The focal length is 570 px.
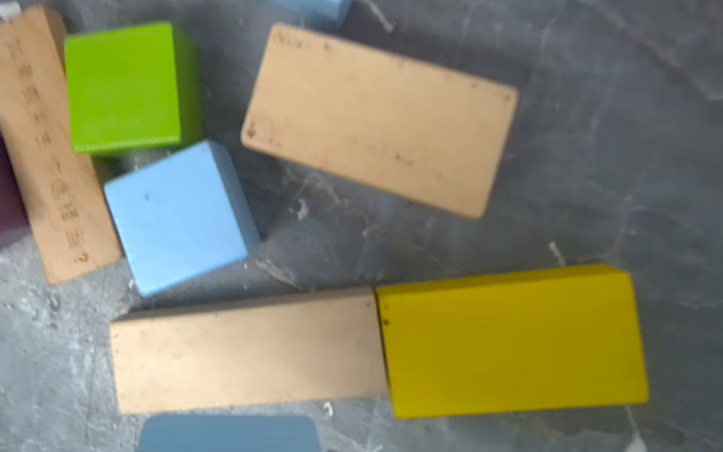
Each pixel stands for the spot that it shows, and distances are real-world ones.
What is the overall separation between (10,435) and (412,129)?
152 mm

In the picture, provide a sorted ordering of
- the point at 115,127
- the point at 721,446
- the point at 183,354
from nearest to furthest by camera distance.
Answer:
1. the point at 115,127
2. the point at 183,354
3. the point at 721,446

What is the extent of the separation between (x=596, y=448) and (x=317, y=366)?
7.8 cm

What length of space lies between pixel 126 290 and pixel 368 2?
10.9cm

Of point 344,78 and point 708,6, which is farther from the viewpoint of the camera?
point 708,6

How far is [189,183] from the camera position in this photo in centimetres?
13.8

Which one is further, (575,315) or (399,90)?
(575,315)

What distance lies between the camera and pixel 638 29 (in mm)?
172

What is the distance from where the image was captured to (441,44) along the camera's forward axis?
0.169 m

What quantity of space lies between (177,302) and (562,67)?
126 millimetres

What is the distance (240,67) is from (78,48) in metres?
0.049

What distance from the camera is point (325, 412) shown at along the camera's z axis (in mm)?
175

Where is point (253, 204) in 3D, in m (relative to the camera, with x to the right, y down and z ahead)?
(-0.033, -0.006, 0.169)

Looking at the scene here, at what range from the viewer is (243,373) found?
158 millimetres

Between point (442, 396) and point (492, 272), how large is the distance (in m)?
0.035

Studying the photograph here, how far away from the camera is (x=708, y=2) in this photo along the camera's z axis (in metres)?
0.172

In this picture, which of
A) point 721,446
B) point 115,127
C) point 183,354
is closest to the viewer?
point 115,127

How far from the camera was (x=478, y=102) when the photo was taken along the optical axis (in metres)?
0.141

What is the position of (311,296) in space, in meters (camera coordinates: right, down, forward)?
(-0.015, 0.018, 0.165)

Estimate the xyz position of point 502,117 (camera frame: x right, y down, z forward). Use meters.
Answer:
(0.031, -0.024, 0.142)

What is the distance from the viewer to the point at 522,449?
17.9 cm

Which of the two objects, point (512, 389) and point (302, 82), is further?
point (512, 389)

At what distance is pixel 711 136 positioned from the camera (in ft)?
0.575
